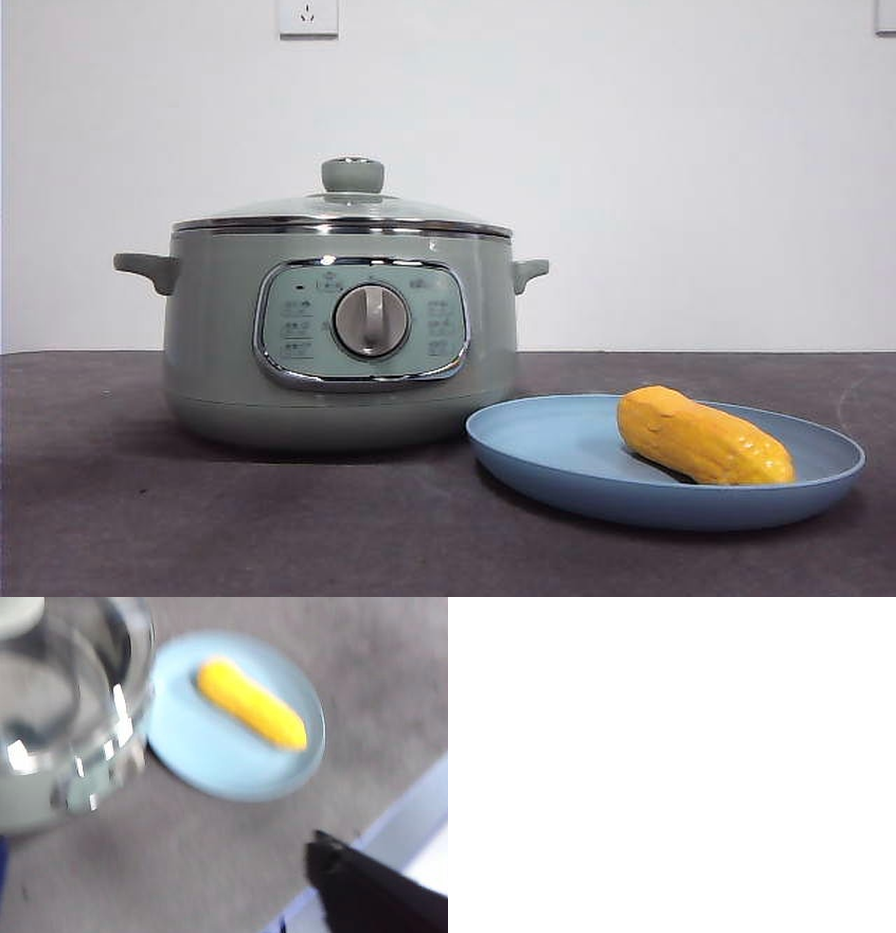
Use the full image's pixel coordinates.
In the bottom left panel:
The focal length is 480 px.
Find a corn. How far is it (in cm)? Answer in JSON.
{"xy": [251, 703], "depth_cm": 48.1}
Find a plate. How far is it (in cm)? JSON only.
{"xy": [183, 740], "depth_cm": 47.9}
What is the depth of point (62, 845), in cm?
41.5
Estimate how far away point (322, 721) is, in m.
0.502
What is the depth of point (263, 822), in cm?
46.0
